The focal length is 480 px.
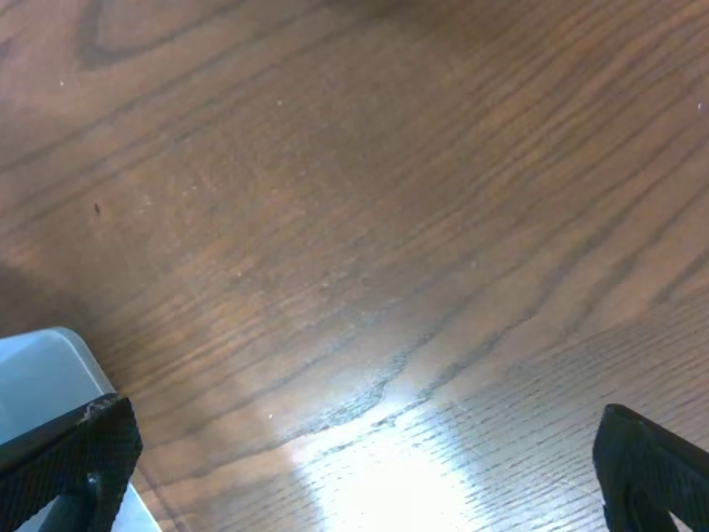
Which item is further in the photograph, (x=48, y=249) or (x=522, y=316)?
(x=48, y=249)

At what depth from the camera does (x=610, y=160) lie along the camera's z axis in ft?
0.761

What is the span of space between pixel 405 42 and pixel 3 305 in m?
0.275

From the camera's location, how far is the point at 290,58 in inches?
9.65

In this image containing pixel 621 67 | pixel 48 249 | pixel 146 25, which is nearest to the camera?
pixel 621 67

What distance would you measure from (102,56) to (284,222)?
13.3cm

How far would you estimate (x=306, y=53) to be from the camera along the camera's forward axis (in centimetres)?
24.4

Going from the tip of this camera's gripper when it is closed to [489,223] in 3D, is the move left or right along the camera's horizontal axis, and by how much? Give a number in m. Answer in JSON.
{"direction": "right", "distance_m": 0.068}

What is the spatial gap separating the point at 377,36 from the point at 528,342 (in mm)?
174

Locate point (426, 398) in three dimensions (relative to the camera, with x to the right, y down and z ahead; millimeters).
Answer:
(39, 72, 259)

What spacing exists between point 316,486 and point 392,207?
0.164m

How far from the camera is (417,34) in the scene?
236 millimetres

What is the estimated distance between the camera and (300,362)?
10.47 inches

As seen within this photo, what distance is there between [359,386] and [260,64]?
17.9 cm

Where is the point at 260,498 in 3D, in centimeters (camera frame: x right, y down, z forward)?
(-5.5, 13.6, 28.0)

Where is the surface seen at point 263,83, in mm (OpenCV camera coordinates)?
(-47, -95, 249)

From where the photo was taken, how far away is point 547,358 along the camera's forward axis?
0.248m

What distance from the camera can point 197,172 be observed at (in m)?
0.259

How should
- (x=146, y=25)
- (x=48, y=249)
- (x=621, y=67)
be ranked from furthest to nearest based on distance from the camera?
(x=48, y=249) > (x=146, y=25) > (x=621, y=67)

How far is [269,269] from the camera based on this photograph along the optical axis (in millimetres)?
261

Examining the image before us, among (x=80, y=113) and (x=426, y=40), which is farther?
(x=80, y=113)

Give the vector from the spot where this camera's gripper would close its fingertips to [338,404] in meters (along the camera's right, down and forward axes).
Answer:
(-0.009, 0.042, 0.171)

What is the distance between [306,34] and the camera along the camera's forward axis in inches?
9.55

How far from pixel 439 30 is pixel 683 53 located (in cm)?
11.5

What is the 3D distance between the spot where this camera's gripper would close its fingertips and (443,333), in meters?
0.165

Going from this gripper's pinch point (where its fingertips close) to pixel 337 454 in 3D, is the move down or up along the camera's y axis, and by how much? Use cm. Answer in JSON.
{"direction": "down", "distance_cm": 7.2}
